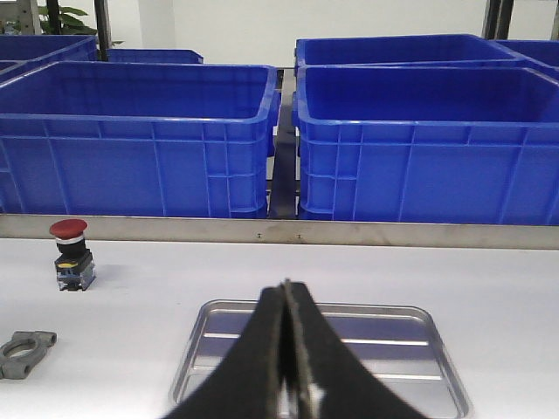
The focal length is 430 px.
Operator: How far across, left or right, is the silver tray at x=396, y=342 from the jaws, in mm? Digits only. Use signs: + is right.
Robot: +109
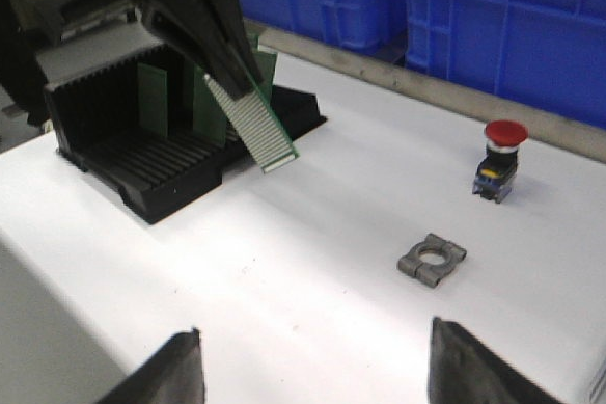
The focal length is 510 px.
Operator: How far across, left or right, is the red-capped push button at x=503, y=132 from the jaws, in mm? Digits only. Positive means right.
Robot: +178
